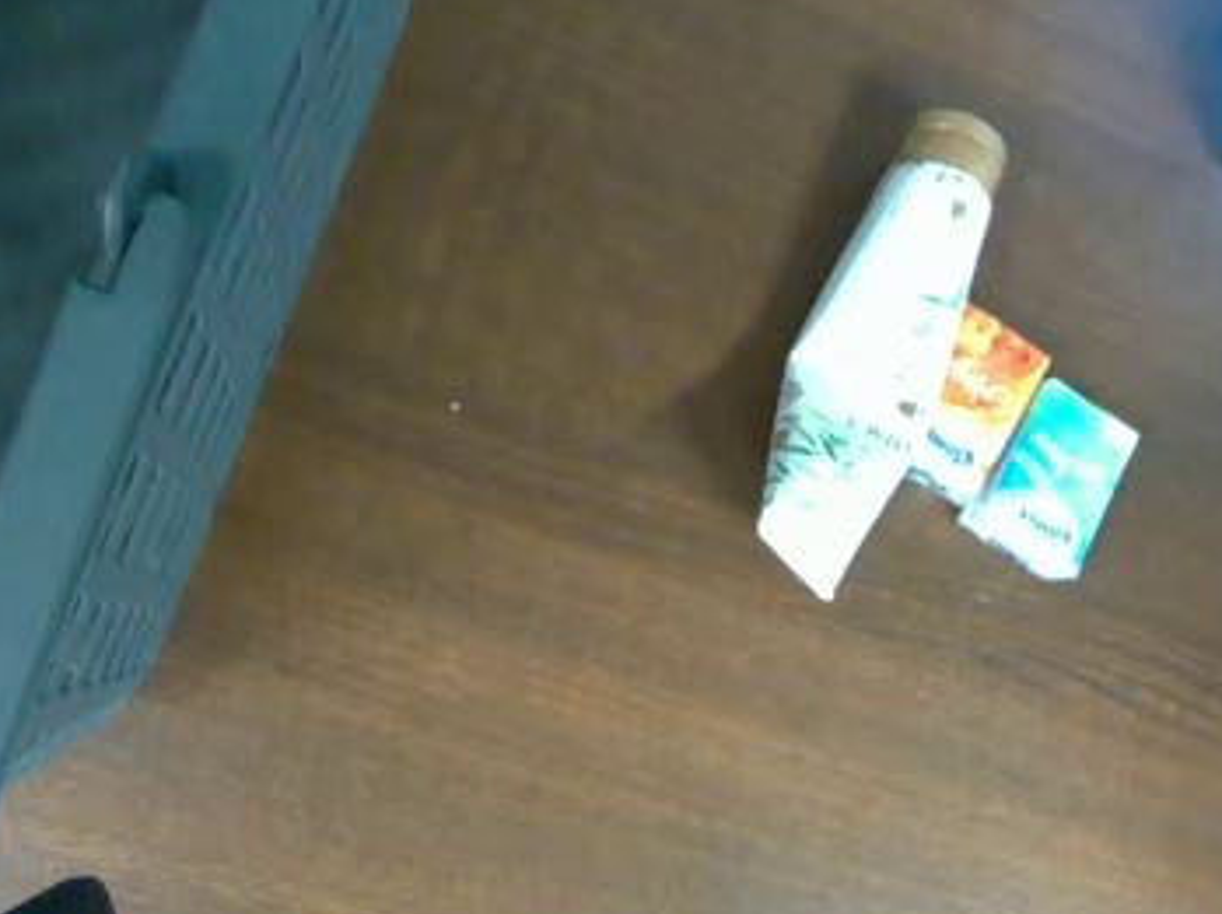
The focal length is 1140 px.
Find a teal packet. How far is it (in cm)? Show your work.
Pixel: (1038, 509)
Edges: (1013, 556), (1103, 410)
Size in the image = sqrt((1103 - 1013)**2 + (556 - 410)**2) = 172 px
Physical size ~ 7.7 cm
Depth = focal length * physical size / size in the image = 1140 * 7.7 / 172 = 51.0 cm
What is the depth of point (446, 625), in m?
0.458
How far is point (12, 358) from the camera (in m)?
0.426
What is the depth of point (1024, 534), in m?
0.488
